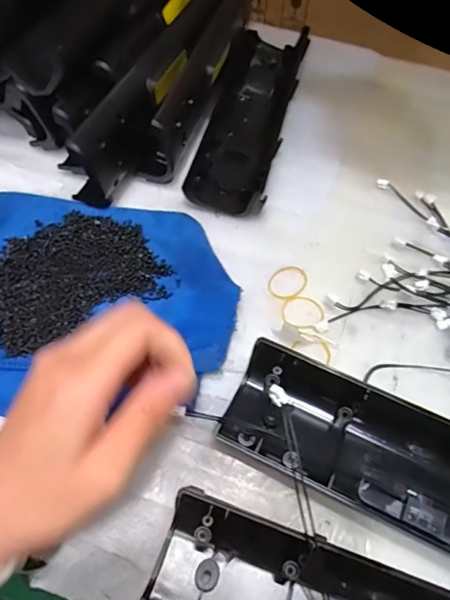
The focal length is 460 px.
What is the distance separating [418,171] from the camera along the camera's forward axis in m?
0.43

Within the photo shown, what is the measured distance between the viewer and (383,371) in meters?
0.33

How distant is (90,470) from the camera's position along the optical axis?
0.19 metres

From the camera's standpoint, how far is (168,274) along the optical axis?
359mm

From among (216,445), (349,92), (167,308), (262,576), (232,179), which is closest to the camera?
(262,576)

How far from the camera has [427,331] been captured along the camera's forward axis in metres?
0.34

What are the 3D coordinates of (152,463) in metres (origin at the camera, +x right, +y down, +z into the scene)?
(-0.045, 0.102, 0.290)

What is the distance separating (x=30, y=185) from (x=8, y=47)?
10.8 centimetres

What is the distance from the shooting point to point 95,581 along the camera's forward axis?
0.26m

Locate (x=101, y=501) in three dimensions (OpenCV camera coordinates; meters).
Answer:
(-0.052, 0.086, 0.197)

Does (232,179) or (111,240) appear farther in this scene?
(232,179)

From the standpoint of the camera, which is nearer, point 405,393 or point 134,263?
point 405,393

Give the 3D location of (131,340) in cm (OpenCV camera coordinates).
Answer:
(-4.2, 1.8, 20.8)

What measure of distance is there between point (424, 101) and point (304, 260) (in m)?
0.26

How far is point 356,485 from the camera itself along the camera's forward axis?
28.2 cm

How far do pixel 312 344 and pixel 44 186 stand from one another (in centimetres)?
26.8

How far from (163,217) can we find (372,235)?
175 millimetres

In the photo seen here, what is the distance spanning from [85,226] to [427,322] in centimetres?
27.5

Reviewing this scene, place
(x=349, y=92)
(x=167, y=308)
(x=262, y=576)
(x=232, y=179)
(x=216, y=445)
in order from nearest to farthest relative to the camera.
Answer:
(x=262, y=576) < (x=216, y=445) < (x=167, y=308) < (x=232, y=179) < (x=349, y=92)

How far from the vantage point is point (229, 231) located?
1.264 feet

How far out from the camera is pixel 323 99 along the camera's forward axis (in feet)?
1.57

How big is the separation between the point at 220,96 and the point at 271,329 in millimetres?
240

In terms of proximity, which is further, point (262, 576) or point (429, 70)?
point (429, 70)
